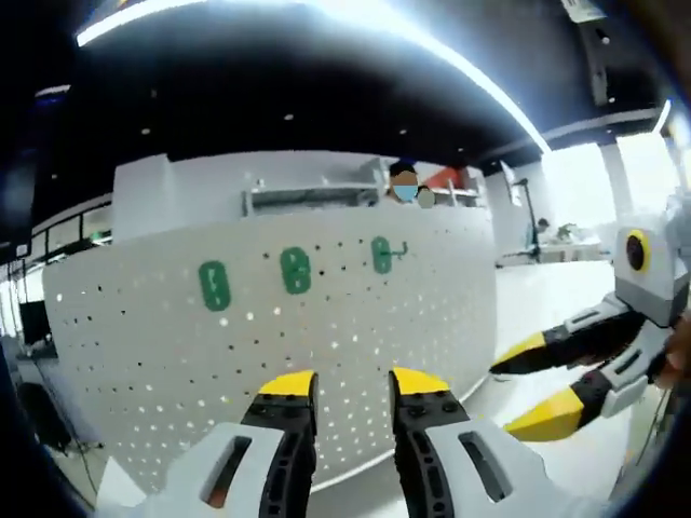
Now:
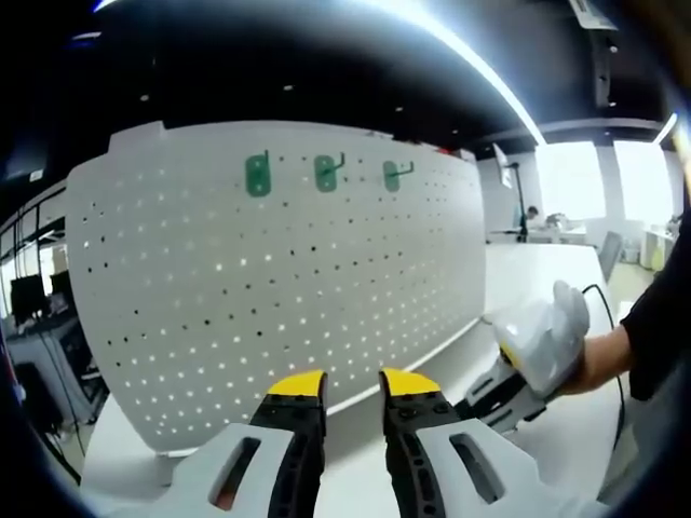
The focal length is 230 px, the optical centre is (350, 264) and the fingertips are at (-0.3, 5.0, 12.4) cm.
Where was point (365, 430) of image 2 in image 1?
[371, 498]
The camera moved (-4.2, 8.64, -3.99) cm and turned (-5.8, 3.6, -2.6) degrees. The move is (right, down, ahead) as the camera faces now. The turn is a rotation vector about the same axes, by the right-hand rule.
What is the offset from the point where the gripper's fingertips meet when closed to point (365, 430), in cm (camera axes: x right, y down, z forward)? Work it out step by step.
Same point in image 1: (371, 498)
Lens distortion: too large to triangulate
Estimated depth ≈ 23.9 cm
Right of the camera ≈ 2.0 cm
Down from the camera ≈ 21.3 cm
From the fingertips = (right, down, depth) - fingertips = (2.0, 21.3, 23.9) - (-0.3, 5.0, 12.4) = (2.3, 16.3, 11.5) cm
Would the fingertips close on that exact spot? no
